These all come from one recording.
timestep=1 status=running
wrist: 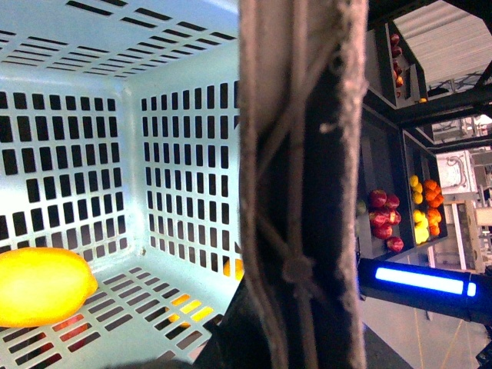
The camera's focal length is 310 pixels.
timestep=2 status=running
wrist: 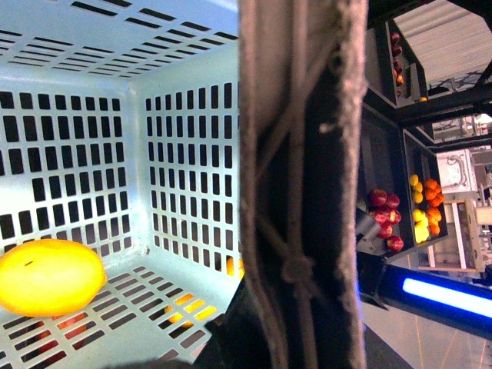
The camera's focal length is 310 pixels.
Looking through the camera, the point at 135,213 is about 351 millimetres away.
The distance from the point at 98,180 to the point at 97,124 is 56 millimetres.
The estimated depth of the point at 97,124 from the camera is 306 millimetres.
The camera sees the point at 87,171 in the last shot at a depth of 305 millimetres.
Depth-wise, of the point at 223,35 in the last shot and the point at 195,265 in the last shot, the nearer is the point at 223,35 in the last shot.
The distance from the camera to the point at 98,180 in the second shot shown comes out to 315 millimetres.
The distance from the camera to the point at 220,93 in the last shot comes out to 261 millimetres.
